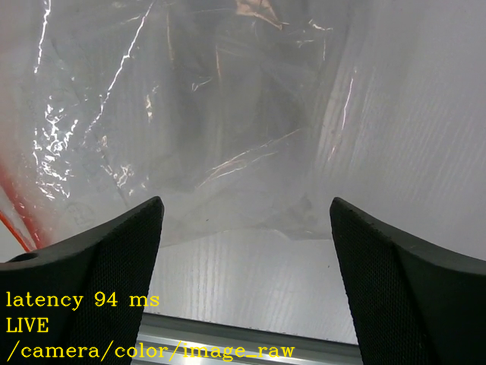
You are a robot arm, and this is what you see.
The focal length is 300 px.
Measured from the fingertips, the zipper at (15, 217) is 20cm away.
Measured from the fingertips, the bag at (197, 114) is 8cm away.
